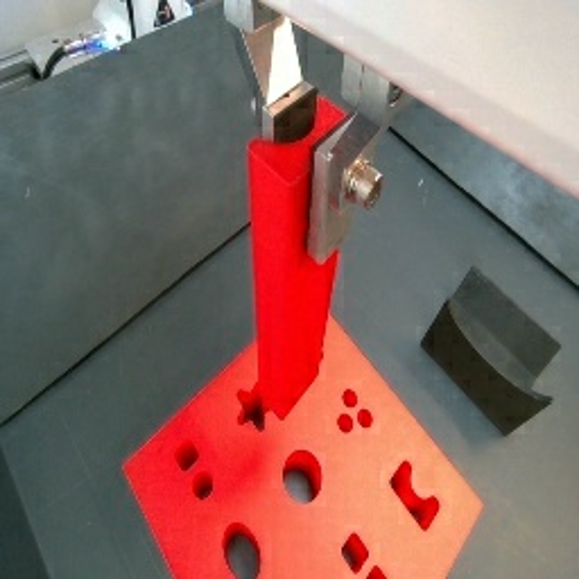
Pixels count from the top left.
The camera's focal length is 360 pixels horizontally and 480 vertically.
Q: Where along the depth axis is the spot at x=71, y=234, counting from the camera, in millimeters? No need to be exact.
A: About 383 mm
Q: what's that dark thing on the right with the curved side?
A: it looks like a small dark block with a scooped-out, curved shape.
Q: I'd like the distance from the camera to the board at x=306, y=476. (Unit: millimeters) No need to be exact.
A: About 345 mm
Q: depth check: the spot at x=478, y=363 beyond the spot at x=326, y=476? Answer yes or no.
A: Yes
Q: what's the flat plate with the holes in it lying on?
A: it's lying on a dark grey surface.
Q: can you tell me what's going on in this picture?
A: a metal gripper is holding a long red block above a red board with variously shaped holes, with a dark curved block off to the right on a grey surface.
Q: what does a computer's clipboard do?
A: it temporarily holds whatever you copy or cut so you can paste it somewhere else.
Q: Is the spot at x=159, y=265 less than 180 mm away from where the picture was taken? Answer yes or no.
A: No
